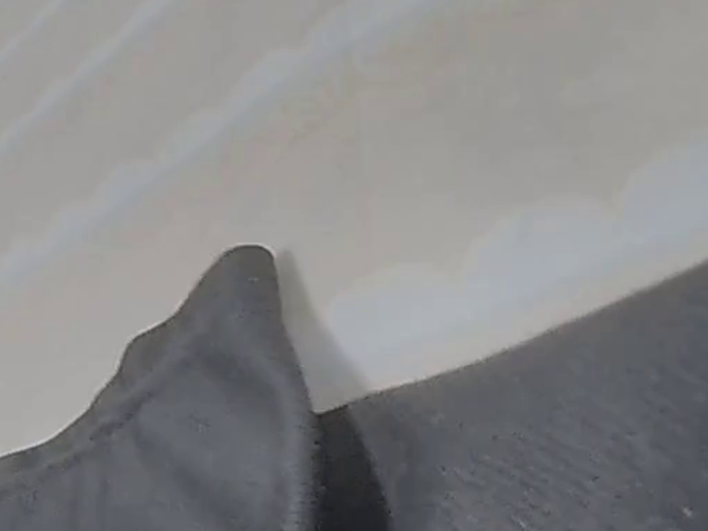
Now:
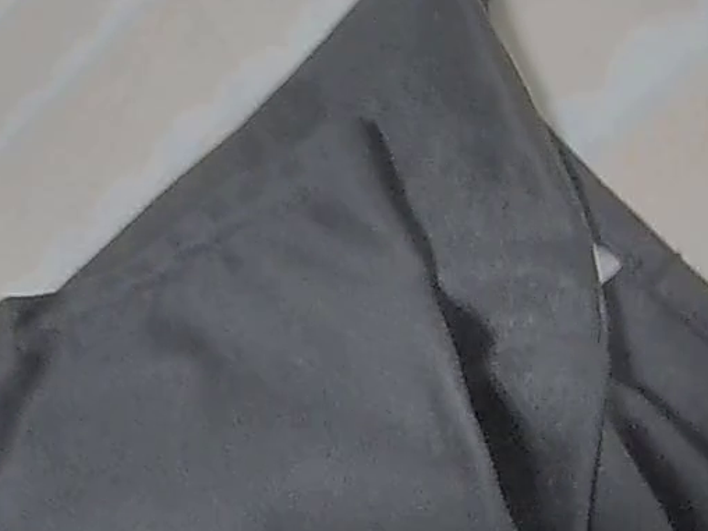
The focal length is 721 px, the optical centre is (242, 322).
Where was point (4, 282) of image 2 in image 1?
[33, 428]
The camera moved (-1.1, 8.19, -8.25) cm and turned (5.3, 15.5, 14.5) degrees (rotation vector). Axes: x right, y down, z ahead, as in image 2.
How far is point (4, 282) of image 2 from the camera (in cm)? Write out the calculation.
In image 1: (33, 428)
Lens distortion: small
Without the rotation = (33, 428) rotated by (-5.3, -15.5, -14.5) degrees = (-159, 598)
Parallax in y = 598 - 282 = 316 px
Pixels from centre = 598 - 322 = 276 px
Depth = (focal length * move down - pixels from centre * move ahead) / parallax = (721 * 8.19 - 276 * (-8.25)) / 316 = (5904.99 - (-2277)) / 316 = 8181.99 / 316 = 25.9 cm
